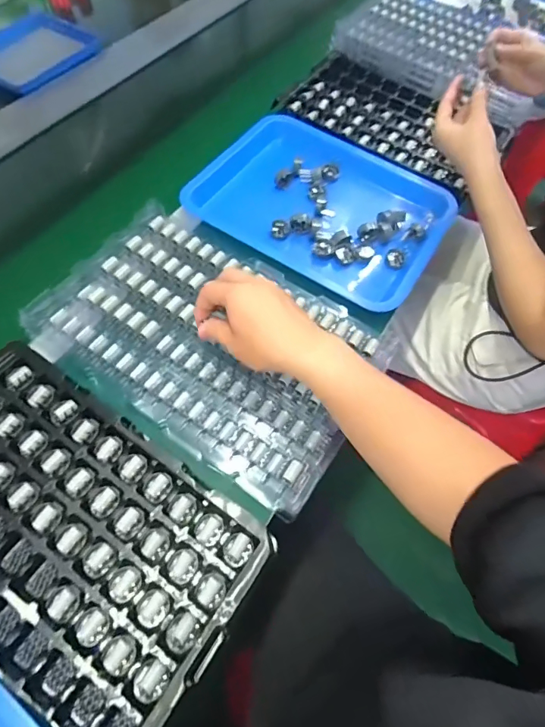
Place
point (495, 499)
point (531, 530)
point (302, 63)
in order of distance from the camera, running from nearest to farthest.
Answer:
point (531, 530) → point (495, 499) → point (302, 63)

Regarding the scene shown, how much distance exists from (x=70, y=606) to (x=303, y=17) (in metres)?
2.211

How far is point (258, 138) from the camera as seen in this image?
67.9 centimetres

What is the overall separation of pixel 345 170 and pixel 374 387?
1.376ft

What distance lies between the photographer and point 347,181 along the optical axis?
0.672 metres

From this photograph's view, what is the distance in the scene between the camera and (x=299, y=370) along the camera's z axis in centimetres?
41.4

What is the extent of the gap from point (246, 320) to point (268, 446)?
0.133 meters

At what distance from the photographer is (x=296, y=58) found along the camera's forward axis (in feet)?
6.009

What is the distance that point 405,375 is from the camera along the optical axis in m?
0.863

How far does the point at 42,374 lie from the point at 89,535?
173 millimetres

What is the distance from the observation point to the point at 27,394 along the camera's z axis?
0.463 metres

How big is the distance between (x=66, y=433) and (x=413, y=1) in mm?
1009

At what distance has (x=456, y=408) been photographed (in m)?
0.886

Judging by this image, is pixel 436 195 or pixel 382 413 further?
pixel 436 195

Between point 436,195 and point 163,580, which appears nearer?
point 163,580

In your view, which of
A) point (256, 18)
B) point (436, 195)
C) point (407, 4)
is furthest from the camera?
point (256, 18)

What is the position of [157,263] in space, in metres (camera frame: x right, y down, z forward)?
(-0.143, -0.124, 0.544)

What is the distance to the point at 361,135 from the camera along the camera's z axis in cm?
70.2

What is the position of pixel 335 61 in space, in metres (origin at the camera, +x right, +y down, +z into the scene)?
(0.120, -0.578, 0.825)

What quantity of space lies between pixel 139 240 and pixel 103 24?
4.044ft

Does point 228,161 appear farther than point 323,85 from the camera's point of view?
No

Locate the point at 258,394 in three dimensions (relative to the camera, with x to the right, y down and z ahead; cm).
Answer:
(-1.5, 3.3, 48.0)

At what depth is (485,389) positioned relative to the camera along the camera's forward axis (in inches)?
29.08
